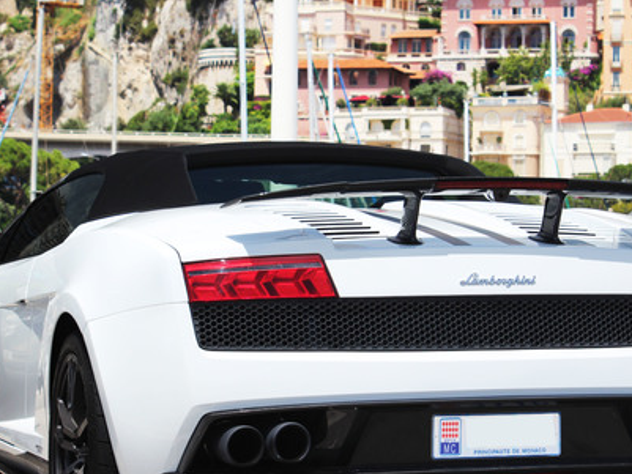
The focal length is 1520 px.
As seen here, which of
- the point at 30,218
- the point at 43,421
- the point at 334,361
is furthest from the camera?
the point at 30,218

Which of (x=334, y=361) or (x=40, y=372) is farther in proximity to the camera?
(x=40, y=372)

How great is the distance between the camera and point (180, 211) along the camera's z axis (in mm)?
4374

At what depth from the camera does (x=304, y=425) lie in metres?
3.72

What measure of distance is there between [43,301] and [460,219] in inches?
52.1

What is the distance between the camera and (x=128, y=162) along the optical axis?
16.5 feet

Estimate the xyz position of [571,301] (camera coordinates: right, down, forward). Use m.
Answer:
(0.66, 0.17, 3.91)

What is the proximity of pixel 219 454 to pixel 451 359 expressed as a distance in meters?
0.62

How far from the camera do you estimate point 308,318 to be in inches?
147

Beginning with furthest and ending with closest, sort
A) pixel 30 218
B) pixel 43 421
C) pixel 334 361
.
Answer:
pixel 30 218 → pixel 43 421 → pixel 334 361

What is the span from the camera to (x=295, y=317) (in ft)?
12.3

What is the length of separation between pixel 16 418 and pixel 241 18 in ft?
97.1

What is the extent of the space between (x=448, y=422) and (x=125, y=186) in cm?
158

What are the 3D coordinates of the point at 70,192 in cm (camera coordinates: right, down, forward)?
(-87, -16, 542)

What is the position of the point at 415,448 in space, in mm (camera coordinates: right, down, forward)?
(247, 526, 3764)

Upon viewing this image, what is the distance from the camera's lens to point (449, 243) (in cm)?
392

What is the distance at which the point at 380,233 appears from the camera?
3.94 meters

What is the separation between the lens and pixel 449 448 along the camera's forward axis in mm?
3774

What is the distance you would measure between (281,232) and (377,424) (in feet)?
1.79

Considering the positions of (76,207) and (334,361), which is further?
(76,207)

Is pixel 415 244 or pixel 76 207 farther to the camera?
pixel 76 207

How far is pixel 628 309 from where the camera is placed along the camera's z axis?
396 centimetres

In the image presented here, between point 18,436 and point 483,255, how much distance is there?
187 centimetres
